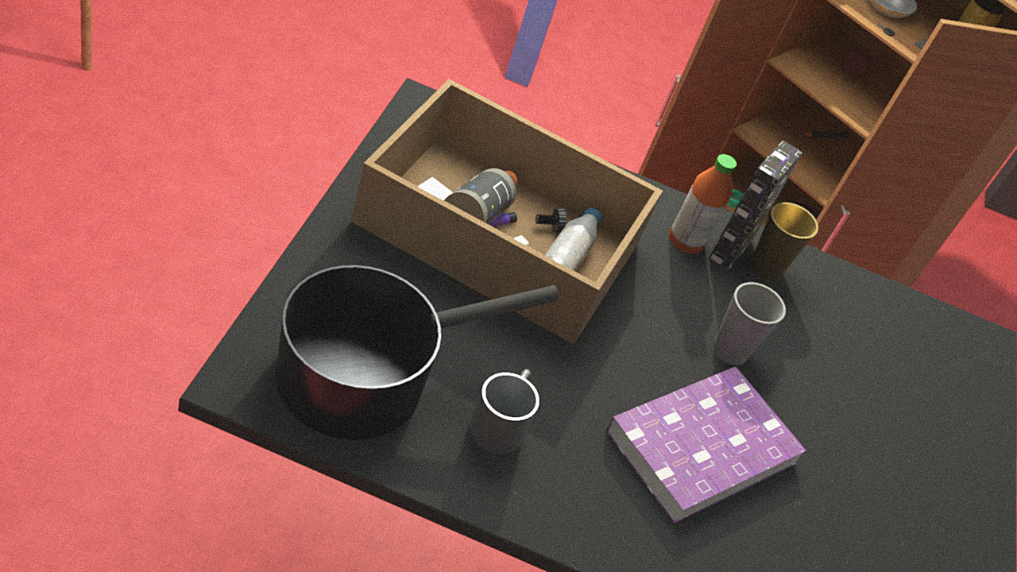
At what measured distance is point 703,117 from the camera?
9.390ft

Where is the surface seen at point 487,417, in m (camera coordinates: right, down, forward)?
(-0.027, 0.168, 1.493)

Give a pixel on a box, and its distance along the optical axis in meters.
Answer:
[755, 204], 1.792 meters

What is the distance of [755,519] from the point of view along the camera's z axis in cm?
156.7

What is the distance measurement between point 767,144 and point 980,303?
0.99m

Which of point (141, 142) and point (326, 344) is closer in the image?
point (326, 344)

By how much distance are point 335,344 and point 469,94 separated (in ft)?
1.59

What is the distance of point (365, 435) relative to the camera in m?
1.49

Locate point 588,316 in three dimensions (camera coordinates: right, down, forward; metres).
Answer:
(0.115, 0.044, 1.681)

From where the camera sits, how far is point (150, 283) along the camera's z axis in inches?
108.56

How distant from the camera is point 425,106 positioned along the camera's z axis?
1.78 m

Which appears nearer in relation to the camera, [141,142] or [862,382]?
[862,382]

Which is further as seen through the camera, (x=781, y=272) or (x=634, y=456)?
(x=781, y=272)

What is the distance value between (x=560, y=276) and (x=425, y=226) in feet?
0.70

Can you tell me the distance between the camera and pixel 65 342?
8.489ft

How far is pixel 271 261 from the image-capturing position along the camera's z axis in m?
2.90

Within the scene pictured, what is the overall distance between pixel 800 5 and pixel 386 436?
1707 mm

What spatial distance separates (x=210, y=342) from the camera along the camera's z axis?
2685 millimetres
